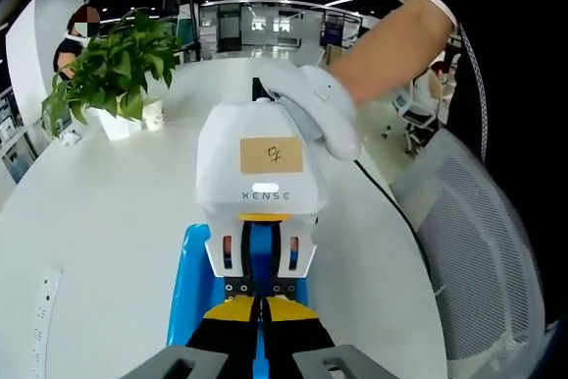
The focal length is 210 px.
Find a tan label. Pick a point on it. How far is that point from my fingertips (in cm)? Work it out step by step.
Where the fingertips would meet: pixel (264, 301), depth: about 11.6 cm
Tan label: pixel (271, 153), depth: about 8.3 cm
Forward = object depth - fingertip depth = 8.3 - 11.6 = -3.3 cm
Right of the fingertips: about 0.1 cm
Down from the fingertips: about -7.9 cm
Straight-line distance = sqrt(forward^2 + right^2 + down^2) = sqrt((-3.3)^2 + 0.1^2 + (-7.9)^2) = 8.6 cm
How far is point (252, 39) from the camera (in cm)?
441.2
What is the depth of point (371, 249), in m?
0.254
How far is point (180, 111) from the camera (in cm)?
55.3
